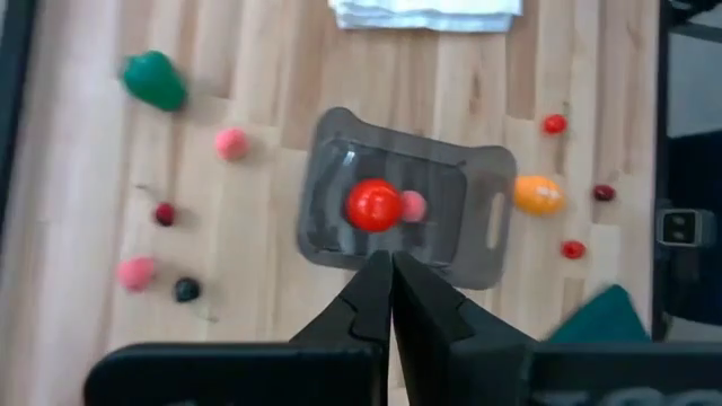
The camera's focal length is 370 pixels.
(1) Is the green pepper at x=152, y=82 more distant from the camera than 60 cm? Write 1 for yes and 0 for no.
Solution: 0
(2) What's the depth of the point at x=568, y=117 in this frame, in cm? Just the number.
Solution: 46
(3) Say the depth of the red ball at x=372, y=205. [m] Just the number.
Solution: 0.36
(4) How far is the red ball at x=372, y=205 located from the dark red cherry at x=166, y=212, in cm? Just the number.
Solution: 20
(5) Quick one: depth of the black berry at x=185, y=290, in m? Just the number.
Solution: 0.35
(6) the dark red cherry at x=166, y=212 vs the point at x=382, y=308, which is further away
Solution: dark red cherry at x=166, y=212
